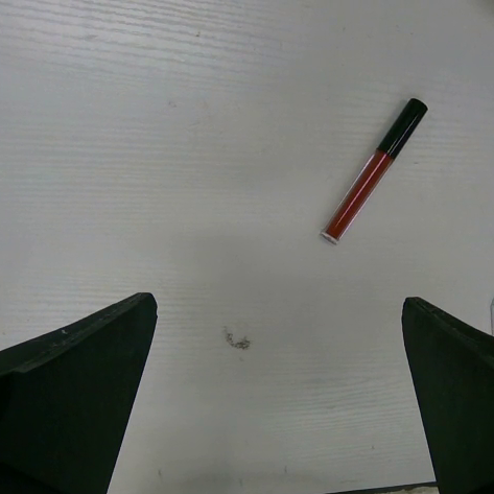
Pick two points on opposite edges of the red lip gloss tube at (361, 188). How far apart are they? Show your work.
Physical span ≈ 10.4 cm
Endpoints: (327, 240), (421, 101)
Span in the image = √((421 − 327)² + (240 − 101)²) = 168 px
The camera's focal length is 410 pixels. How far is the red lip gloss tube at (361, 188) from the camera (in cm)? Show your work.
Depth = focal length × physical span ÷ span in the image = 410 × 10.4 ÷ 168 = 25.4 cm
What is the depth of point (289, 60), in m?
0.240
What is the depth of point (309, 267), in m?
0.277
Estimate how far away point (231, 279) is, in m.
0.269
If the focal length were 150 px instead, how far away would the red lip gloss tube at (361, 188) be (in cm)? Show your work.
Depth = focal length × physical span ÷ span in the image = 150 × 10.4 ÷ 168 = 9.3 cm
